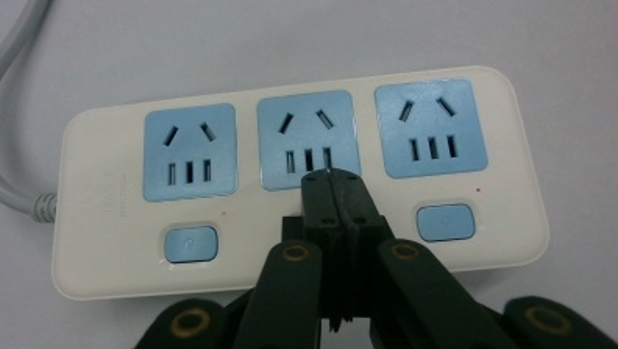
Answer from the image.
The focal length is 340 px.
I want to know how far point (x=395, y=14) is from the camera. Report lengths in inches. 6.3in.
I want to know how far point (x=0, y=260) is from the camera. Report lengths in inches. 5.6in.
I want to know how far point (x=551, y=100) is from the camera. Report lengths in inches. 5.7in.
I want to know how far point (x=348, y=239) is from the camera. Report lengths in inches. 3.0in.
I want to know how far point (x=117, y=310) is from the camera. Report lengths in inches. 5.3in.
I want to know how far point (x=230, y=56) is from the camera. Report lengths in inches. 6.3in.
